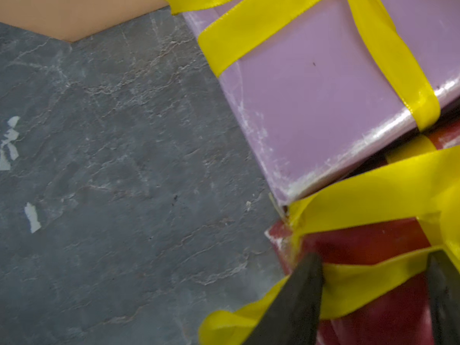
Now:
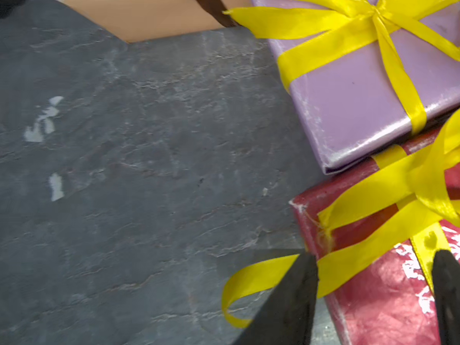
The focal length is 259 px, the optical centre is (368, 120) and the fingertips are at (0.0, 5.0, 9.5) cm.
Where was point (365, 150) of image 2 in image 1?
[342, 172]
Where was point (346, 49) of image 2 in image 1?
[297, 7]
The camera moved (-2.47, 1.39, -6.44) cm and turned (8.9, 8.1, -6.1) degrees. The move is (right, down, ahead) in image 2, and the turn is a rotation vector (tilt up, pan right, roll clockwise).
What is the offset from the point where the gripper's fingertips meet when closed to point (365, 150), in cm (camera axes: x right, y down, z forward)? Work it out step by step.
Match in image 1: (342, 172)
Lens distortion: small
Corrected for the turn = (342, 172) rotated by (-8.9, -8.1, 6.1) degrees = (294, 212)
Parallax in x = 294 − 365 = -71 px
Pixels from centre = 294 − 368 = -74 px
Depth = (focal length × move right − pixels from centre × move ahead) / parallax = (259 × (-2.47) − (-74) × (-6.44)) / (-71) = (-639.73 − 476.56) / (-71) = -1116.29 / (-71) = 15.7 cm
Right of the camera = (x − centre x) × depth / focal length = (365 − 368) × 15.7 / 259 = -0.2 cm
Down from the camera = (y − centre y) × depth / focal length = (150 − 120) × 15.7 / 259 = 1.8 cm
Offset = (right, down, depth) − fingertips = (-0.2, 1.8, 15.7) − (0.0, 5.0, 9.5) = (-0.2, -3.2, 6.2) cm
Would the fingertips close on that exact spot? no
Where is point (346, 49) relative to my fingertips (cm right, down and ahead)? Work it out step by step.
Match in image 1: (297, 7)
Lens distortion: small
Corrected for the turn = (297, 7) rotated by (-8.9, -8.1, 6.1) degrees = (272, 40)
Parallax in x = 272 − 346 = -74 px
Pixels from centre = 272 − 368 = -96 px
Depth = (focal length × move right − pixels from centre × move ahead) / parallax = (259 × (-2.47) − (-96) × (-6.44)) / (-74) = (-639.73 − 618.24) / (-74) = -1257.97 / (-74) = 17.0 cm
Right of the camera ≈ -1.5 cm
Down from the camera ≈ -4.4 cm
Offset = (right, down, depth) − fingertips = (-1.5, -4.4, 17.0) − (0.0, 5.0, 9.5) = (-1.5, -9.4, 7.5) cm
Would the fingertips close on that exact spot? no
